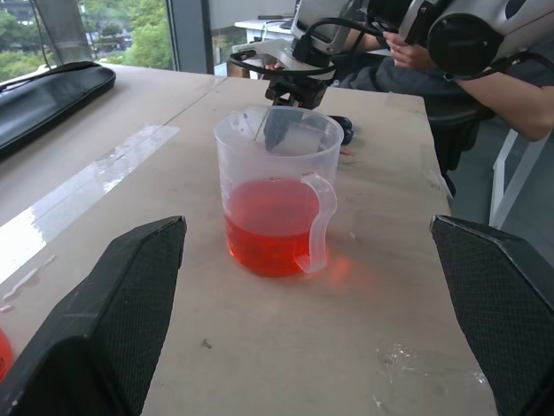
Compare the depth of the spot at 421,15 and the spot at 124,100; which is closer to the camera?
the spot at 421,15
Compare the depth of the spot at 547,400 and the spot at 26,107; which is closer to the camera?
the spot at 547,400
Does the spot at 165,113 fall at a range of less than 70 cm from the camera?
yep
